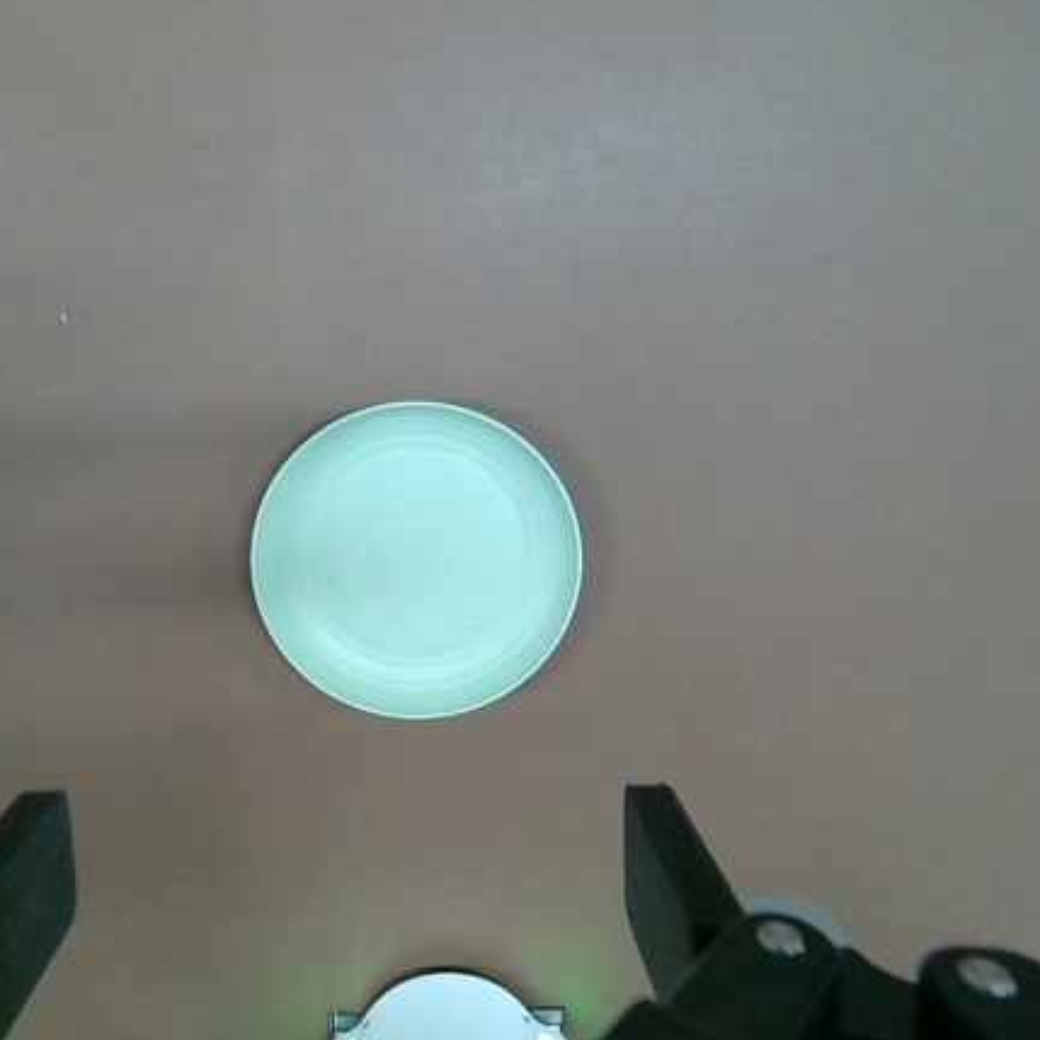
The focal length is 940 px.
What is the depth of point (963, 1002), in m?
0.091
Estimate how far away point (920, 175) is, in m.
0.602
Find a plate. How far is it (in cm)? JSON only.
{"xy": [418, 539], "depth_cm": 65.4}
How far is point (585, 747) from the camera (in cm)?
69.3
